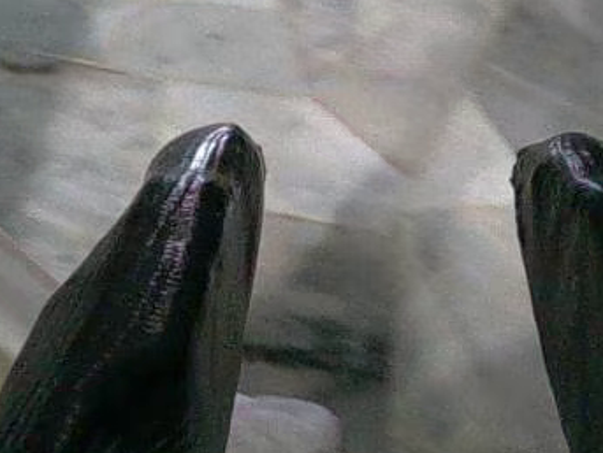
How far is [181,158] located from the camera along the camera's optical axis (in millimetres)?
82

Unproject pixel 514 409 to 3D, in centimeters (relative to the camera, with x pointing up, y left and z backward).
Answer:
(-18.0, -21.1, -71.3)

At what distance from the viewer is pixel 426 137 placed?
0.822m

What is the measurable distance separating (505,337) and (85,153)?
50.5cm

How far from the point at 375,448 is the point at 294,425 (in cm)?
8.0

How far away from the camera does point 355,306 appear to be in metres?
0.748

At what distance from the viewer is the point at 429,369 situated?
28.59 inches

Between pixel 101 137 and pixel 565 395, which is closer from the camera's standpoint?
pixel 565 395

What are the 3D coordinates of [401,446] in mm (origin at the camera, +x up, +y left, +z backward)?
(-209, -97, -699)

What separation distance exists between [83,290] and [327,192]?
28.86 inches

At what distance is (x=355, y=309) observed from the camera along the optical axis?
0.746 m

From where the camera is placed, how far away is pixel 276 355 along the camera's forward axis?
2.387 ft

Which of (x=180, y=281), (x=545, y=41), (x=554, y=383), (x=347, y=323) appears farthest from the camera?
(x=545, y=41)

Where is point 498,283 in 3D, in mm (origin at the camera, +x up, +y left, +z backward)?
(-61, -212, -762)

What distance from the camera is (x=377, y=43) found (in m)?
0.867

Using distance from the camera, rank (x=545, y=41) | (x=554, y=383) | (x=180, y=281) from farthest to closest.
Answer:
(x=545, y=41), (x=554, y=383), (x=180, y=281)

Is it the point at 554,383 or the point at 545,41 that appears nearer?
the point at 554,383

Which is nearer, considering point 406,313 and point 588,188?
point 588,188

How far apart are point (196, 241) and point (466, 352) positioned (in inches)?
27.54

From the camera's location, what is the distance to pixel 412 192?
2.615 ft

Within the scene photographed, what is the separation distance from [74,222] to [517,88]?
541mm

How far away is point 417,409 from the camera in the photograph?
0.711m

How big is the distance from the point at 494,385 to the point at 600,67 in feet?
1.394
